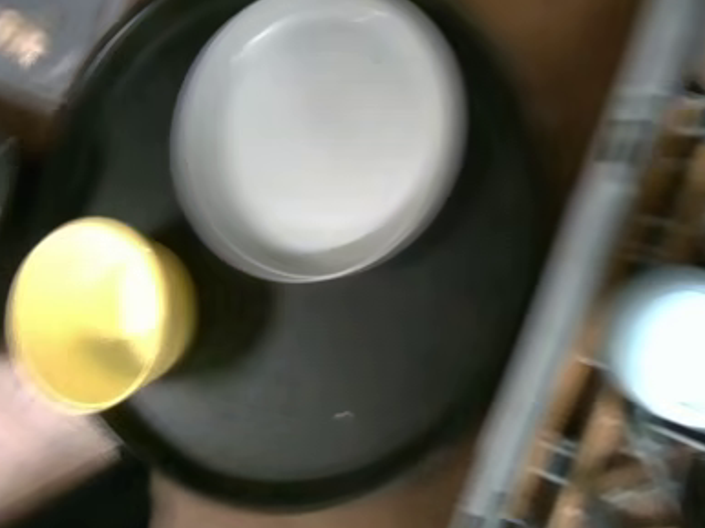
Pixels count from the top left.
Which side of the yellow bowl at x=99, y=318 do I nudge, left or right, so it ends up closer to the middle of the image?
Left

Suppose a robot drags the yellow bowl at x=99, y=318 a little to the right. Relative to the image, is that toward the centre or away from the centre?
Toward the centre

